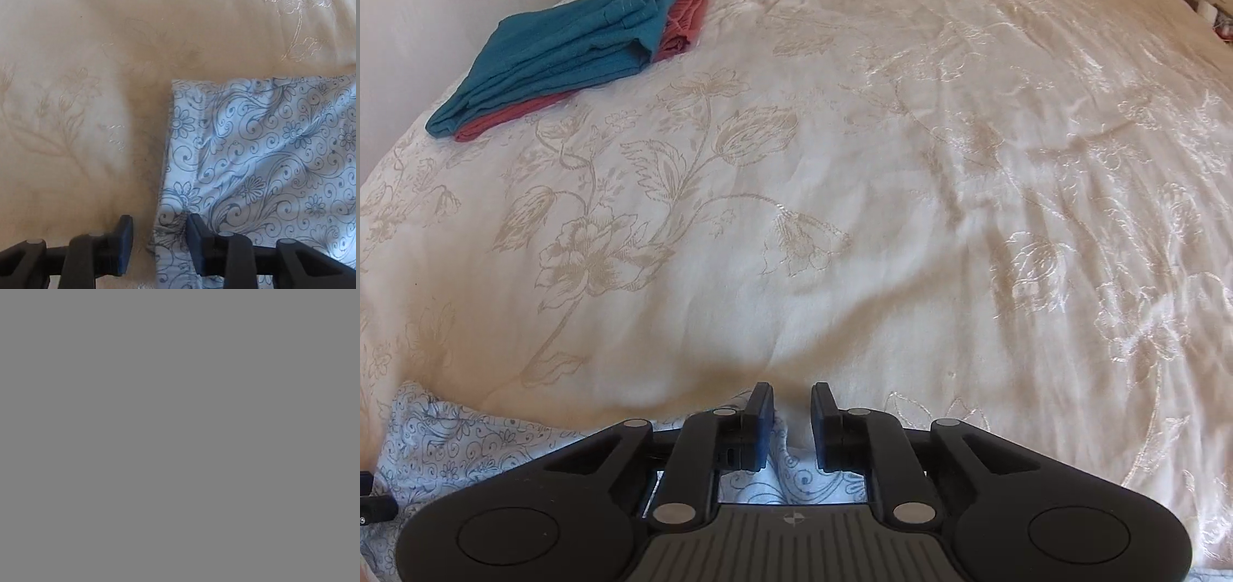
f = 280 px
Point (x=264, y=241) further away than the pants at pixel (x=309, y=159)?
no
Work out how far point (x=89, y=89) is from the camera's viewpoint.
Around 7.3 in.
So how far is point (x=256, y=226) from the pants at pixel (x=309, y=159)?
They're about 2.6 in apart.
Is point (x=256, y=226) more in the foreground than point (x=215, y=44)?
yes
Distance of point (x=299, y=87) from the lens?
Roughly 7.5 in.
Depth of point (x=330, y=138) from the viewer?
About 7.4 in.
